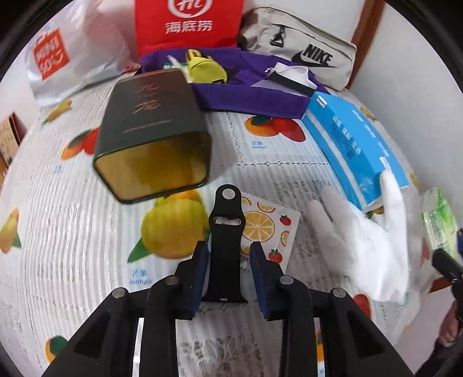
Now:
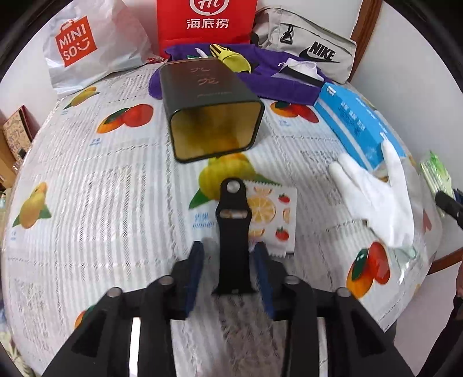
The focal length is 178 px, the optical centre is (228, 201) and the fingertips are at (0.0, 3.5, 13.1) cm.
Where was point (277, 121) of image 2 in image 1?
[249, 143]
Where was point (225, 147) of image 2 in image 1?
[177, 183]
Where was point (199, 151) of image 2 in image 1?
[146, 189]
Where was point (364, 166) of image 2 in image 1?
[356, 201]
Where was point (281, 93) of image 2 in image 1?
[260, 106]
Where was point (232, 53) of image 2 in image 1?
[204, 59]
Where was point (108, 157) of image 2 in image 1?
[65, 190]
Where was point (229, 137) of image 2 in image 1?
[182, 171]
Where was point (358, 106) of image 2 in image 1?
[355, 121]
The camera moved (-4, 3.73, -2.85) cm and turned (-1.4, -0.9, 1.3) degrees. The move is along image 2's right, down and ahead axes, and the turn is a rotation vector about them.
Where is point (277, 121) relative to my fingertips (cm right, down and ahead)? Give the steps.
In image 1: (249, 143)
Lens distortion: too large to triangulate
Depth by eye ≈ 21.5 cm
Right of the camera ≈ 6.5 cm
Down from the camera ≈ -10.6 cm
Offset = (right, down, depth) - fingertips = (6.5, -10.6, 21.5) - (0.0, 3.5, 13.1) = (6.5, -14.1, 8.4) cm
Between the fingers? no
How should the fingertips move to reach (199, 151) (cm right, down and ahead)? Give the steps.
In image 1: (146, 189)
Lens distortion: too large to triangulate
Depth by eye ≈ 15.8 cm
Right of the camera ≈ -2.7 cm
Down from the camera ≈ -4.6 cm
Offset = (right, down, depth) - fingertips = (-2.7, -4.6, 15.8) - (0.0, 3.5, 13.1) = (-2.7, -8.1, 2.7) cm
Between the fingers? no
